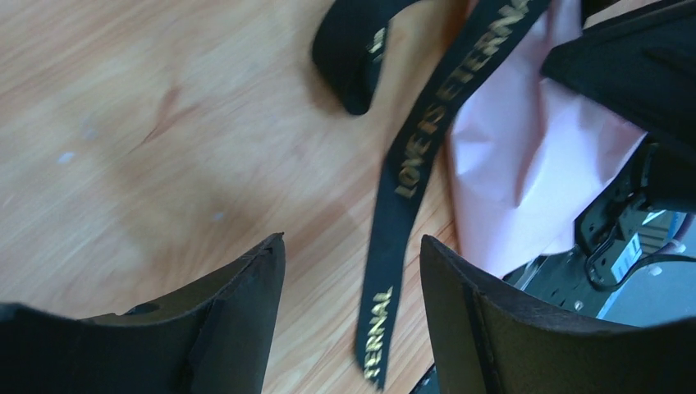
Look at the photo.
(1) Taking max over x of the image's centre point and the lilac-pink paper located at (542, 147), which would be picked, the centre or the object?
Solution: the object
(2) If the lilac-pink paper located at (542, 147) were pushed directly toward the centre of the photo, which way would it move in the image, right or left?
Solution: left
